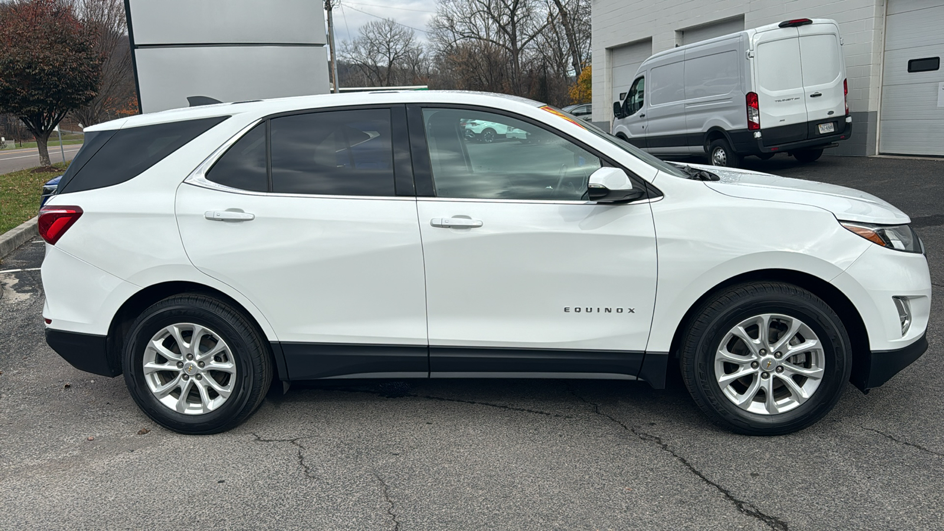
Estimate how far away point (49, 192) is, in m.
5.734
